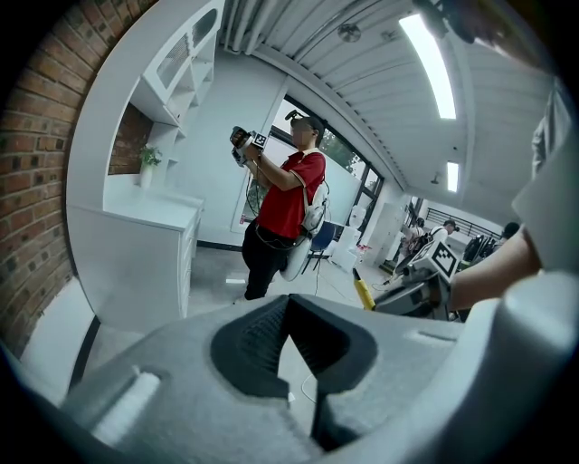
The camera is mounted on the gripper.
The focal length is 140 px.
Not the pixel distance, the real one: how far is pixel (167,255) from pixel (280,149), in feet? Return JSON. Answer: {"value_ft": 6.9}
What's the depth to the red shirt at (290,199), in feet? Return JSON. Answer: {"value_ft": 2.7}
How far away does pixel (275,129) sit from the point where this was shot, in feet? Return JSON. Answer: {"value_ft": 5.8}
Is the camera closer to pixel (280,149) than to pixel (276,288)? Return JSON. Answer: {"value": false}
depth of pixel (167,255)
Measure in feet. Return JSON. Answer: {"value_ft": 1.4}
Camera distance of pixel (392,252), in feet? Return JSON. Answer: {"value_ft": 12.5}
